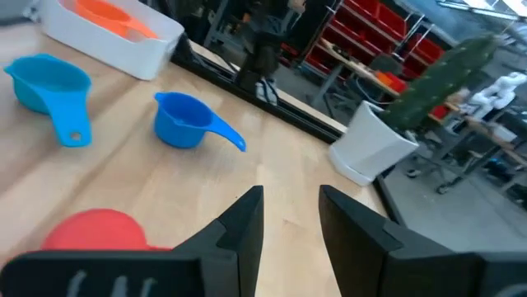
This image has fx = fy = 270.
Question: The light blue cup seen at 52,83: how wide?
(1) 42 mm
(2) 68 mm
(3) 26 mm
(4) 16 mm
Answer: 2

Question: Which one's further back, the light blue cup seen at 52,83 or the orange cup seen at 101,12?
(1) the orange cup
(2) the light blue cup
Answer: 1

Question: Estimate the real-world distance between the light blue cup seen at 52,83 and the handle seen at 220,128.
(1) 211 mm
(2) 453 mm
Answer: 1

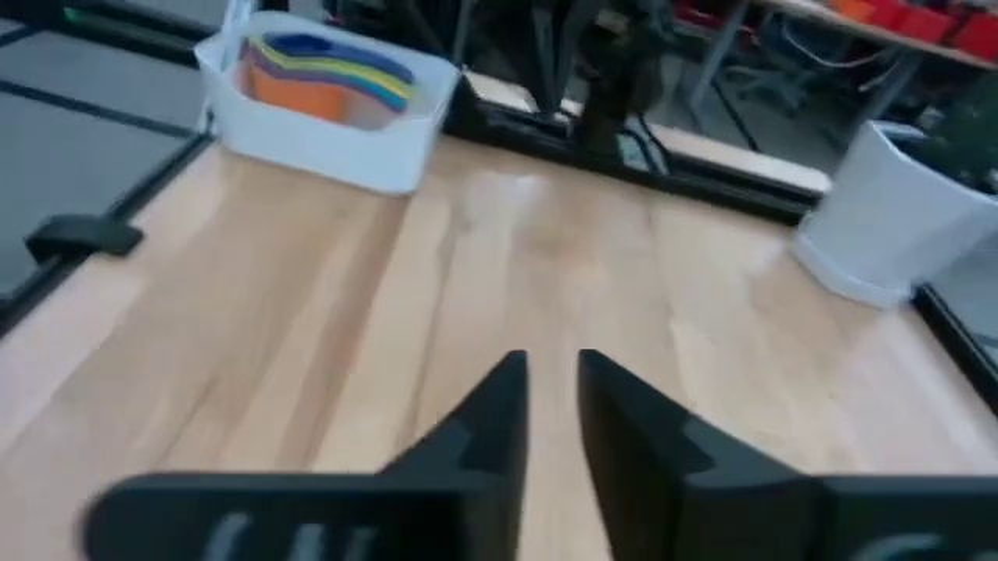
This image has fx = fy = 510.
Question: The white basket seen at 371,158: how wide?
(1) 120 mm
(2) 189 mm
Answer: 2

